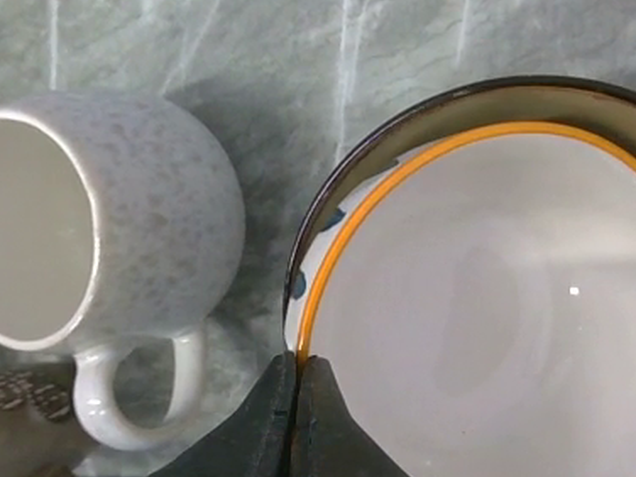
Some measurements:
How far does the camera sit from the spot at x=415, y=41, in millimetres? 236 mm
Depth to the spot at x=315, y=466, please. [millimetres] 83 mm
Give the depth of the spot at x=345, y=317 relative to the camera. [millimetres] 154 mm
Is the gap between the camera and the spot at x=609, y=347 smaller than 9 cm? No
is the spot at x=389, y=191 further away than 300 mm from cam No
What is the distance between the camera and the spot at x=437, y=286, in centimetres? 16.5 cm
